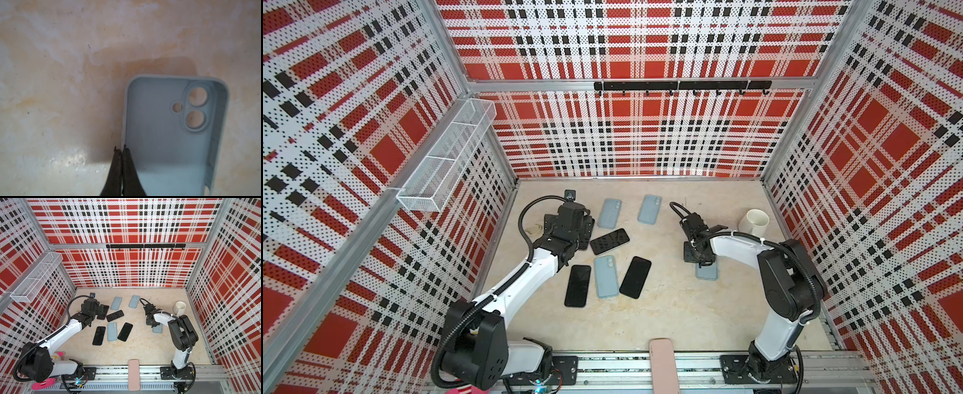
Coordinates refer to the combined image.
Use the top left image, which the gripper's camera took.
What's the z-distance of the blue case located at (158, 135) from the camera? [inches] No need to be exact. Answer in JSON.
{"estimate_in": 4}

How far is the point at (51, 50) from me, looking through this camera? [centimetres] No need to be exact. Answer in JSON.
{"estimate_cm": 8}

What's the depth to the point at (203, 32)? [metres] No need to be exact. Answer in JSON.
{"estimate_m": 0.10}

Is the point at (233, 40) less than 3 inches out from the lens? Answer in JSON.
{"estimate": false}

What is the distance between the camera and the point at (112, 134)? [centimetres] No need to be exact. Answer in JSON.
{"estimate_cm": 10}

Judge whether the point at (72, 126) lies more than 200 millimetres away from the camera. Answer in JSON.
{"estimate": false}

